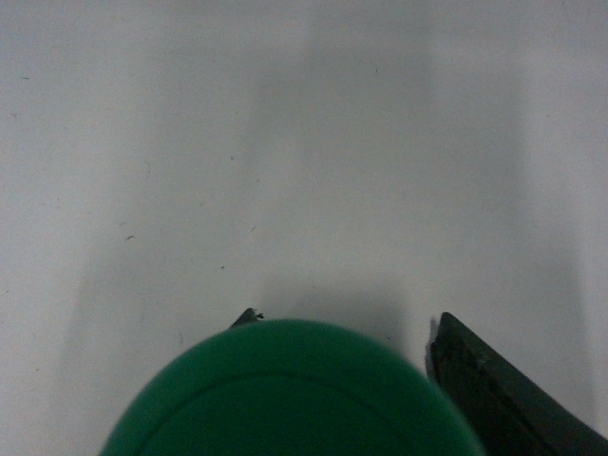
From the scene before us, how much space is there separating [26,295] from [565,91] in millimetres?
189

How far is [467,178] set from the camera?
0.122 m

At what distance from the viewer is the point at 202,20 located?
0.143m

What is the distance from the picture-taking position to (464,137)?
0.413 ft

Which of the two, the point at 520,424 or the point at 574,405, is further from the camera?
the point at 574,405

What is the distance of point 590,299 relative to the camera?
11.0cm

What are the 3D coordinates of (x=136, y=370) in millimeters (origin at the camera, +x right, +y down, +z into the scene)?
(-51, 39, 110)

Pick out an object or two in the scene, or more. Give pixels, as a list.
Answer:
- green button (290, 393)

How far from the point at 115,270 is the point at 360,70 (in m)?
0.106

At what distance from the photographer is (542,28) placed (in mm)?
136

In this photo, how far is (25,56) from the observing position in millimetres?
143

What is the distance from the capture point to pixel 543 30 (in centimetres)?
13.6

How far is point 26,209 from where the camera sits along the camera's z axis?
12.6 cm

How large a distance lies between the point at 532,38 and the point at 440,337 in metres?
0.114

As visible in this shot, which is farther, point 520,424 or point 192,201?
point 192,201

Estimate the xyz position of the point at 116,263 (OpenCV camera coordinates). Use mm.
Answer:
(-61, 9, 119)

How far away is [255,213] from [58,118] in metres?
0.082
